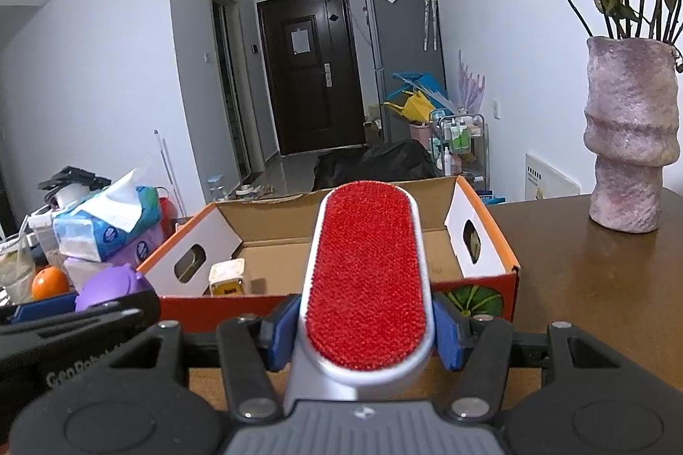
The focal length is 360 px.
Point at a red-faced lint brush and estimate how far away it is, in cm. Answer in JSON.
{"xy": [365, 329], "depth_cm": 11.7}
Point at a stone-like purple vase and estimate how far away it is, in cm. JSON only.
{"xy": [631, 133], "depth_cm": 32.4}
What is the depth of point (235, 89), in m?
3.58
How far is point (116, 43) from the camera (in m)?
2.11
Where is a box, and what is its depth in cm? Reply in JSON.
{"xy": [474, 265], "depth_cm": 32.2}
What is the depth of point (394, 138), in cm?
294.7
